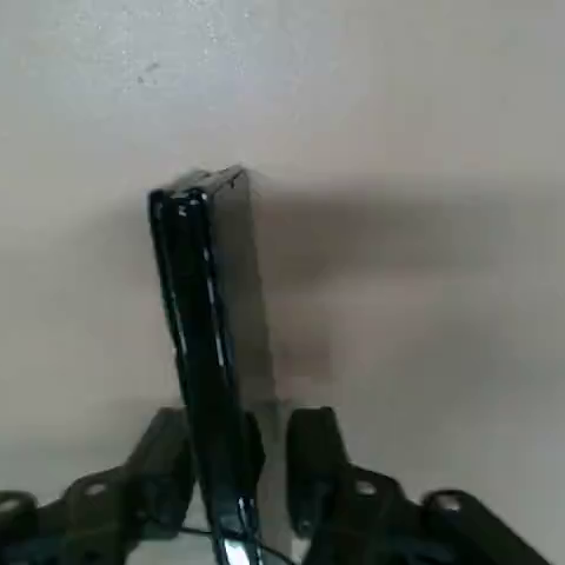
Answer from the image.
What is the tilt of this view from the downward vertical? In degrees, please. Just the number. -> 18
